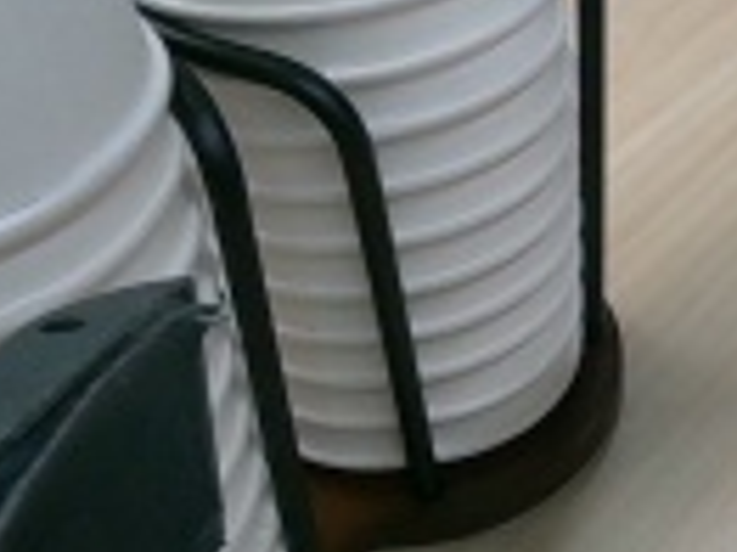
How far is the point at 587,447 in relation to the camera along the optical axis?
30.2cm

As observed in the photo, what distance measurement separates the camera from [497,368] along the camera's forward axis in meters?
0.279

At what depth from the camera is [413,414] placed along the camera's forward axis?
0.905 feet

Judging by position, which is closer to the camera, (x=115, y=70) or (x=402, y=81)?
(x=115, y=70)

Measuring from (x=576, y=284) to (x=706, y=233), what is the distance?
0.087 meters

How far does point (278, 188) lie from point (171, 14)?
0.038 metres

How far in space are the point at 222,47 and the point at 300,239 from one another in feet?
0.148

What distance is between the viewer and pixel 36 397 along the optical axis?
82 mm

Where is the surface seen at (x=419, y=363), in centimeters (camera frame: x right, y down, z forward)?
(1.2, 1.9, 27.2)

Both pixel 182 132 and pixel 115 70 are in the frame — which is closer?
pixel 115 70

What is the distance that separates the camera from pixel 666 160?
15.64 inches

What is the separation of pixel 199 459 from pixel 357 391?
18.6 centimetres

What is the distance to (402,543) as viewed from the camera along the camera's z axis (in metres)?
0.297

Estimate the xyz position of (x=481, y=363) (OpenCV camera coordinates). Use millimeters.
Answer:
(26, 19, 276)

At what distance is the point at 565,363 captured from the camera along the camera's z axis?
298 millimetres

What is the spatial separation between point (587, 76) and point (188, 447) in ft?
0.665

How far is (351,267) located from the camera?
256mm

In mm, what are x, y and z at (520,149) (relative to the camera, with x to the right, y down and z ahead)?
(32, -26, 251)

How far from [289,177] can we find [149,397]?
161 mm

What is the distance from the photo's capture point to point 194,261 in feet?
0.706
